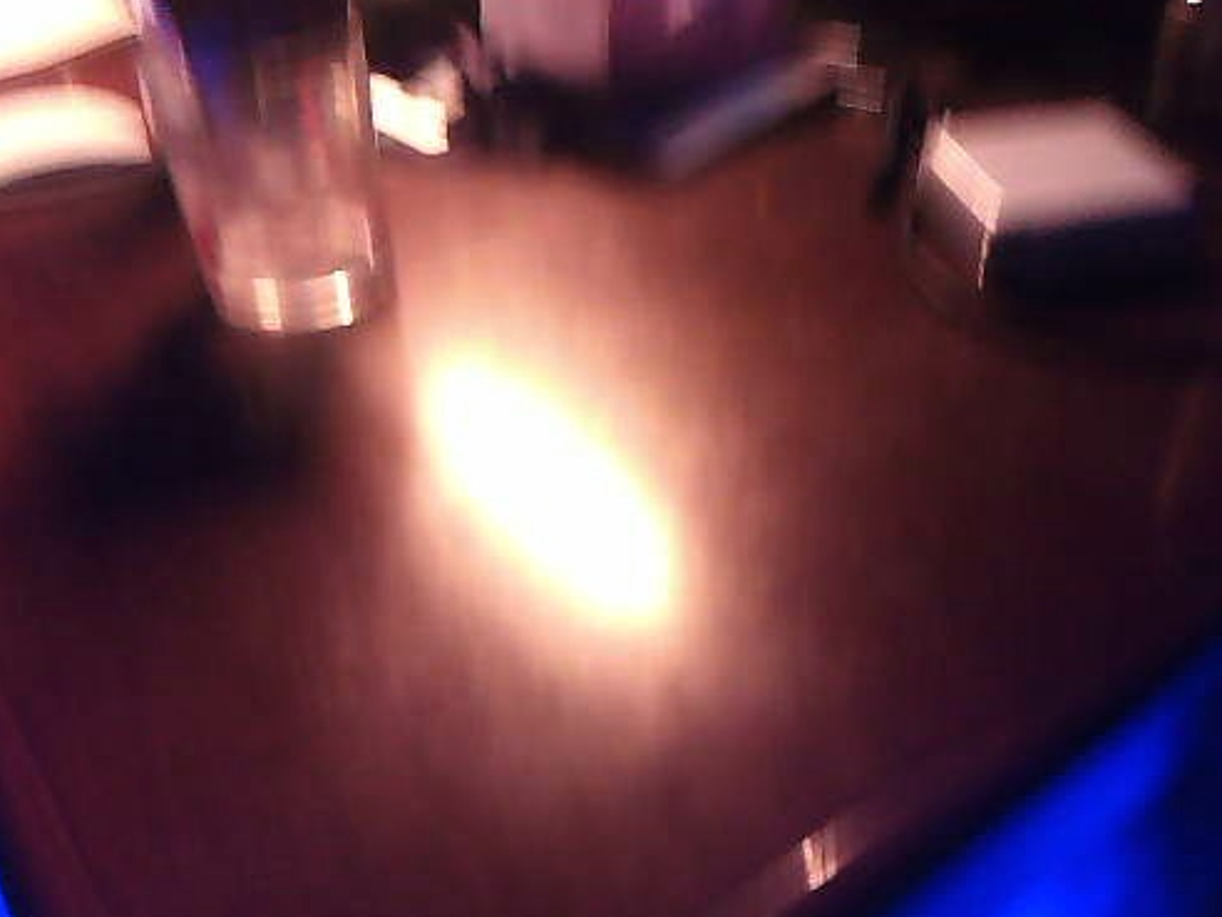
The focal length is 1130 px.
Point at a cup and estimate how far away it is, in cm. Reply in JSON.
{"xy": [254, 70], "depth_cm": 37.5}
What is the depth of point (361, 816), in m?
0.246
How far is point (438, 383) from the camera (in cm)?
38.6
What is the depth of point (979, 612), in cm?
28.7
